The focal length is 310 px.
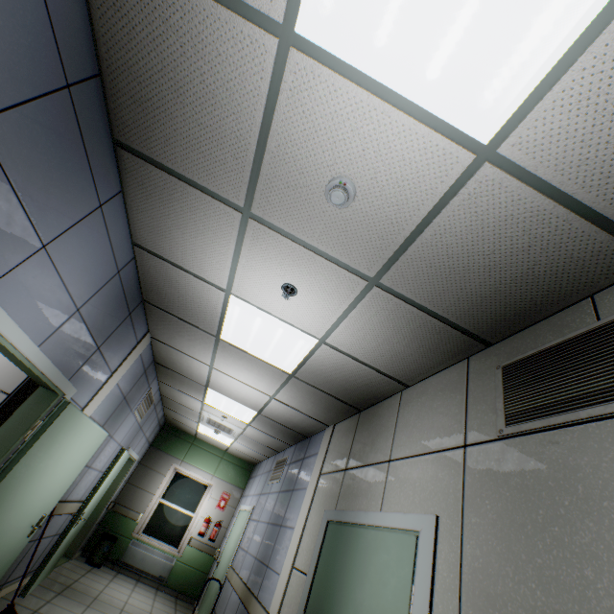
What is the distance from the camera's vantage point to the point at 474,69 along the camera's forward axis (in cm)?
118

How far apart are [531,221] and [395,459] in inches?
83.6

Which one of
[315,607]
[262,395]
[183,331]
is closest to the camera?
[315,607]

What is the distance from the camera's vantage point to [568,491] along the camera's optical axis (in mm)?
1345

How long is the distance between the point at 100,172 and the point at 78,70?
614 millimetres

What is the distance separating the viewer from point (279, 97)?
4.88ft

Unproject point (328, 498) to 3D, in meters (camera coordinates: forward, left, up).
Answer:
(3.52, -0.25, -2.20)

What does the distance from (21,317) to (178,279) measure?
1.21 m

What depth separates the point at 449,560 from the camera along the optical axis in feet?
5.63

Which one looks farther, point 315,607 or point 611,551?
point 315,607

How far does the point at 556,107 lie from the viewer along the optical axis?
1.18 meters

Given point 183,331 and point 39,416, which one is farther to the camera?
point 183,331

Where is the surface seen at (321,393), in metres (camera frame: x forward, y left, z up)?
(3.86, -0.19, -1.09)

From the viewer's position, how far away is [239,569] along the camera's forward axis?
5.45 meters

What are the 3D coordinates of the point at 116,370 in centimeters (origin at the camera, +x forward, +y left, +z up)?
(392, 243, -82)

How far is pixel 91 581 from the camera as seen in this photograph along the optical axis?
19.5 ft

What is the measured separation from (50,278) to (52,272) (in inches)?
1.8

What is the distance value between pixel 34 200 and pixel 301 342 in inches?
88.0

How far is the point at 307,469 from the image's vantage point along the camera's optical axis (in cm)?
468

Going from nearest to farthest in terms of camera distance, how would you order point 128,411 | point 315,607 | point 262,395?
point 315,607 → point 262,395 → point 128,411

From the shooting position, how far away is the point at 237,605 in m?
4.60

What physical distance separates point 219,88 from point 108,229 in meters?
1.55

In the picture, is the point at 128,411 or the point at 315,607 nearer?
the point at 315,607
